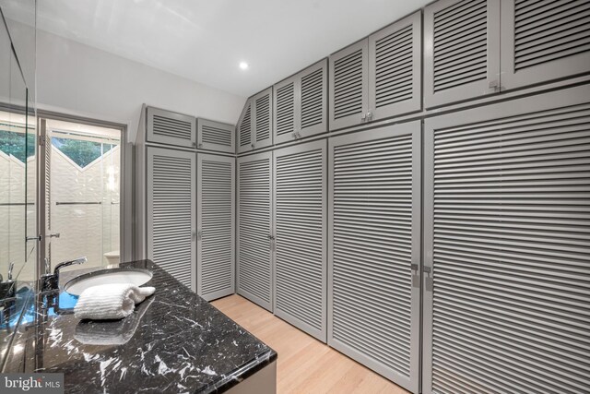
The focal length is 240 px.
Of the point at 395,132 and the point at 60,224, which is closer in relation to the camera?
the point at 395,132

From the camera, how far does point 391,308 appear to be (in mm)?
1661

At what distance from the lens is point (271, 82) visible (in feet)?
8.34

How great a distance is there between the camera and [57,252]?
88.3 inches

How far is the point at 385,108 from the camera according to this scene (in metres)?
1.68

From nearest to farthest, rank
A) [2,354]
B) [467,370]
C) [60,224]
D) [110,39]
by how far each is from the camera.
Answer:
[2,354]
[467,370]
[110,39]
[60,224]

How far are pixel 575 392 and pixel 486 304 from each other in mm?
431

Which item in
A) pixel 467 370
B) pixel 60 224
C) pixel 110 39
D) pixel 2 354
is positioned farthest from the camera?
pixel 60 224

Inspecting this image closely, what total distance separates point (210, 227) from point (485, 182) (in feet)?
8.52

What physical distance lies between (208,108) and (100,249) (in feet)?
6.27

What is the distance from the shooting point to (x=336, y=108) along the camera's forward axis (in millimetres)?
1984

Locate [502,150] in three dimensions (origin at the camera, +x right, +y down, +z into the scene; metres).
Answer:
(1.09, -0.24, 1.26)

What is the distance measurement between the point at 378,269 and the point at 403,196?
0.56 meters

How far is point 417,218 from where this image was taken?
1.53 meters

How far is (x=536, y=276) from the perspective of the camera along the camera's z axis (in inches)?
46.1

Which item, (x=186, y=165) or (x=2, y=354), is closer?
(x=2, y=354)

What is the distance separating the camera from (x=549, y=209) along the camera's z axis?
3.73ft

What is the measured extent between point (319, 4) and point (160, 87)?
1.71 meters

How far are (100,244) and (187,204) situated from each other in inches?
38.0

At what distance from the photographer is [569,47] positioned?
1093 millimetres

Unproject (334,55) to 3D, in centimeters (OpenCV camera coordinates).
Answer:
(33, -118, 200)

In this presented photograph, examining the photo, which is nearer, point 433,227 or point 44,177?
point 433,227

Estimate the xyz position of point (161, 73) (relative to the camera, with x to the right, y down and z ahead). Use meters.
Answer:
(-1.30, -1.21, 2.34)
